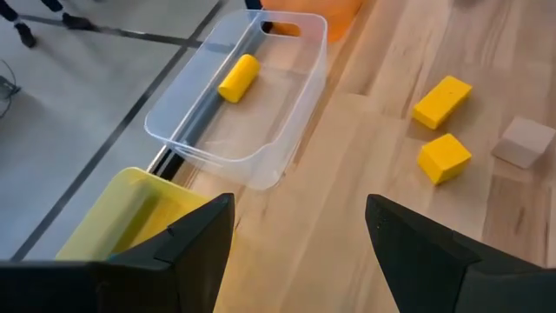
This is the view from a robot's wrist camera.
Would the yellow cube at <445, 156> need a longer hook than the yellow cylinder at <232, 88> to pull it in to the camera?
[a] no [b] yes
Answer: [a] no
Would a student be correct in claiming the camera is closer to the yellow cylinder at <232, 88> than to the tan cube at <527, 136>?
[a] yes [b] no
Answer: [b] no
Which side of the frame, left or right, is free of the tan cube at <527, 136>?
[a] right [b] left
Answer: [b] left
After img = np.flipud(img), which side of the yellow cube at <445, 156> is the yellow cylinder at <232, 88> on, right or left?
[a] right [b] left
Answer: [b] left
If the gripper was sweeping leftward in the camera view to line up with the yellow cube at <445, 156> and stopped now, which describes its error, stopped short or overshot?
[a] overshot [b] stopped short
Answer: [a] overshot
